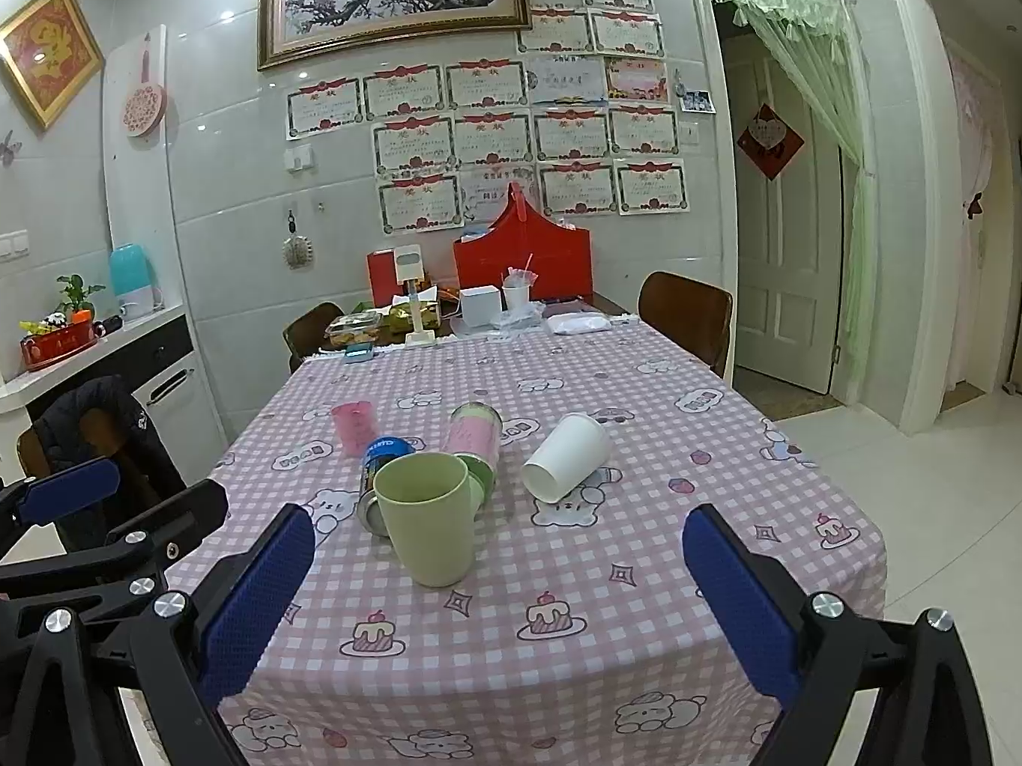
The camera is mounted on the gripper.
For the white cup located at column 575, row 447, is its width over 4 cm? Write 1 for yes and 0 for no. -> 1
Give an estimate of the overall length of the white cup located at column 575, row 447. -> 11 cm
Estimate the camera's range to the pink cup located at column 354, row 416. -> 60 cm
Quick one: the white cup located at column 575, row 447 or the pale green cup located at column 433, row 528, which is farther out from the camera? -> the white cup
